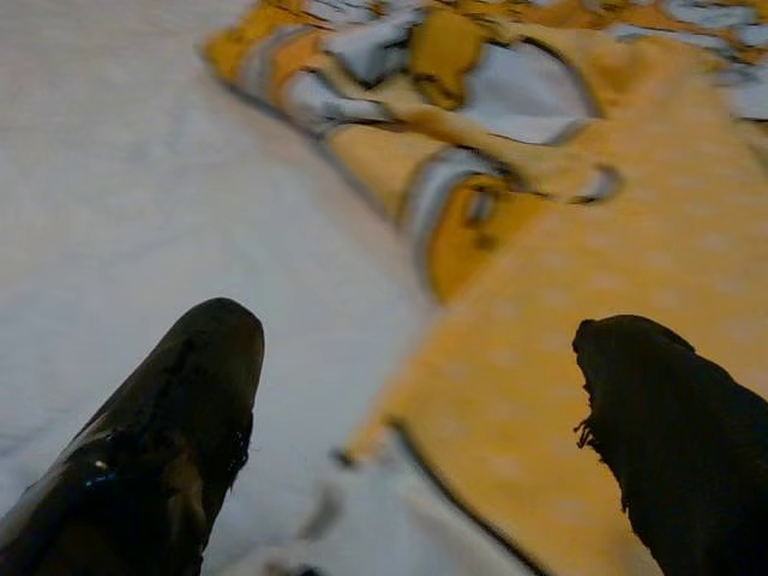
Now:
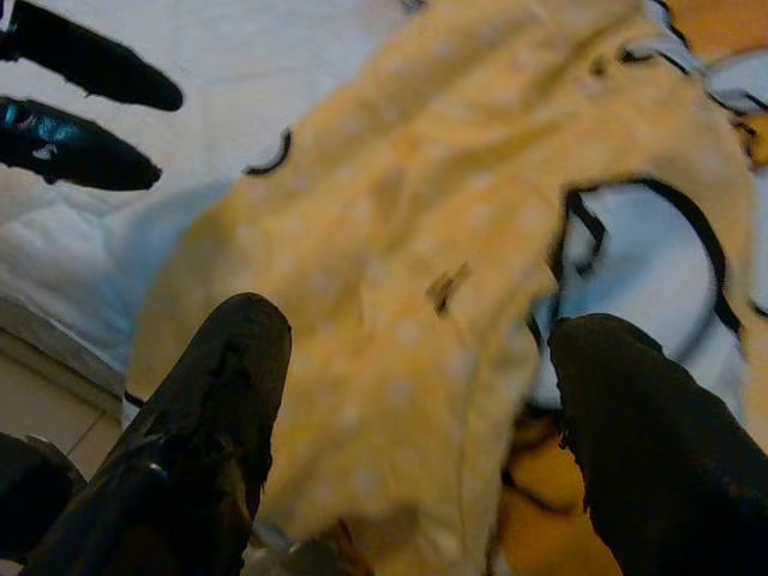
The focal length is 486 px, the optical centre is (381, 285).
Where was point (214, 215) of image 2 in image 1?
hidden
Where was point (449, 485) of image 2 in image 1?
out of view
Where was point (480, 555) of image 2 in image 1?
out of view
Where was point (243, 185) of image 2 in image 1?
hidden
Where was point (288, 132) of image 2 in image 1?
hidden
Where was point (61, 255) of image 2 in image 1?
out of view
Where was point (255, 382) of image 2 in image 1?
on the gripper
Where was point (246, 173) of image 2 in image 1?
hidden
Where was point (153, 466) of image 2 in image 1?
on the gripper
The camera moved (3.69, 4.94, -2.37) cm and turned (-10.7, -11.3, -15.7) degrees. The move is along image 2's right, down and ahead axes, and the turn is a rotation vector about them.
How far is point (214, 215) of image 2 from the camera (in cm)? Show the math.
Match in image 1: hidden, so can't triangulate
Depth ≈ 29.0 cm
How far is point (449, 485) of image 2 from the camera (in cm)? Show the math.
Match in image 1: out of view, so can't triangulate
Depth ≈ 18.9 cm
